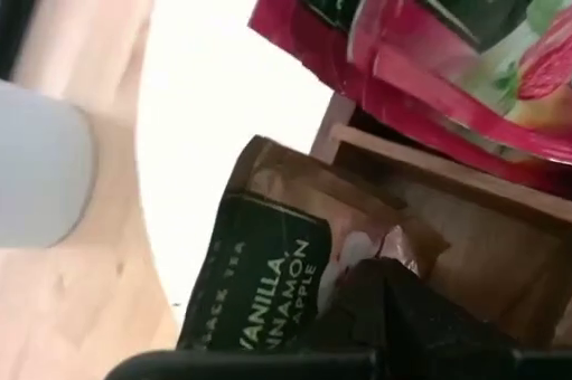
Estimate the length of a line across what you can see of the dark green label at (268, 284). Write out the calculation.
Actual size: about 2.7 cm
Edges: (203, 266), (316, 298)
Apparent size = sqrt((316 - 203)^2 + (298 - 266)^2) = 117 px
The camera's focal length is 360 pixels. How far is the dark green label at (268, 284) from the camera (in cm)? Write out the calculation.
Depth = focal length * actual size / apparent size = 360 * 2.7 / 117 = 8.3 cm
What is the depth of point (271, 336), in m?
0.08
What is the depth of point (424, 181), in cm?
11.3
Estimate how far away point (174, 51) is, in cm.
19.4
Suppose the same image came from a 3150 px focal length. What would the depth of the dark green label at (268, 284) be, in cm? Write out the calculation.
Depth = focal length * actual size / apparent size = 3150 * 2.7 / 117 = 72.7 cm
